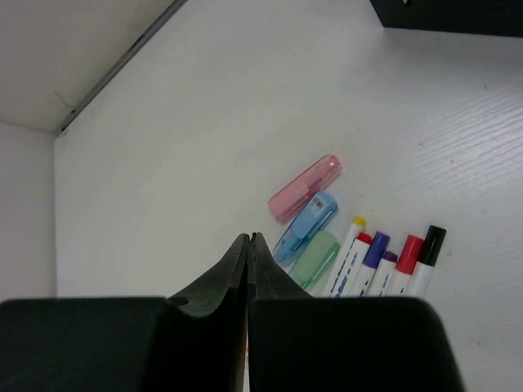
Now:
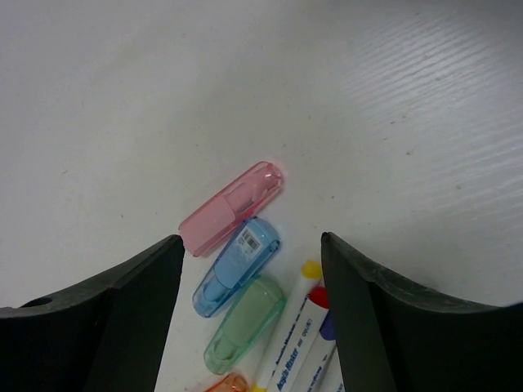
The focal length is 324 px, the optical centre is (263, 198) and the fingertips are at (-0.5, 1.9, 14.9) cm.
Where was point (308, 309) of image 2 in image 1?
[355, 246]
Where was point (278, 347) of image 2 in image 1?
[333, 278]
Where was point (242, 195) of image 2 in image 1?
[314, 176]
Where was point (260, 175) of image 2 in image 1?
[326, 163]
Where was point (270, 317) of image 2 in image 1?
[327, 258]
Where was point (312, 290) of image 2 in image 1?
[359, 234]
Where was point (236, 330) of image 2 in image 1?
[303, 270]
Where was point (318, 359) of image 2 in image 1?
[361, 284]
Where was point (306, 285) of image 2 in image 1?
[355, 232]
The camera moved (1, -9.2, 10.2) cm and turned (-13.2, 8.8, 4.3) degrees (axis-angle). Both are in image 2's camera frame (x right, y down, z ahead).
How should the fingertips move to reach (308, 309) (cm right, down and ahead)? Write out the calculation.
In image 1: (355, 246)
Lens distortion: small
Corrected for the turn = (355, 246) rotated by (13.2, -8.8, -4.3) degrees = (303, 166)
Disparity in y = 166 - 309 = -143 px
Pixels from centre = 166 - 198 = -32 px
Depth = (focal length · move down - pixels from centre · move ahead) / disparity = (324 · (-9.2) - (-32) · 10.2) / (-143) = (-2980.8 - (-326.4)) / (-143) = -2654.4 / (-143) = 18.6 cm
Right of the camera = (x - centre x) · depth / focal length = (308 - 263) · 18.6 / 324 = 2.6 cm
Down from the camera = (y - centre y) · depth / focal length = (309 - 198) · 18.6 / 324 = 6.4 cm
From the fingertips = (right, down, depth) - fingertips = (2.6, 6.4, 18.6) - (-0.5, 1.9, 14.9) = (3.1, 4.5, 3.7) cm
Would closing now pinch that exact spot? no
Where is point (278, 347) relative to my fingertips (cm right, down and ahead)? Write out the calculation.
In image 1: (333, 278)
Lens distortion: small
Corrected for the turn = (333, 278) rotated by (13.2, -8.8, -4.3) degrees = (284, 198)
Disparity in y = 198 - 347 = -149 px
Pixels from centre = 198 - 198 = 0 px
Depth = (focal length · move down - pixels from centre · move ahead) / disparity = (324 · (-9.2) - 0 · 10.2) / (-149) = (-2980.8 - 0) / (-149) = -2980.8 / (-149) = 20.0 cm
Right of the camera = (x - centre x) · depth / focal length = (278 - 263) · 20.0 / 324 = 0.9 cm
Down from the camera = (y - centre y) · depth / focal length = (347 - 198) · 20.0 / 324 = 9.2 cm
From the fingertips = (right, down, depth) - fingertips = (0.9, 9.2, 20.0) - (-0.5, 1.9, 14.9) = (1.4, 7.3, 5.1) cm
Would closing now pinch that exact spot? no
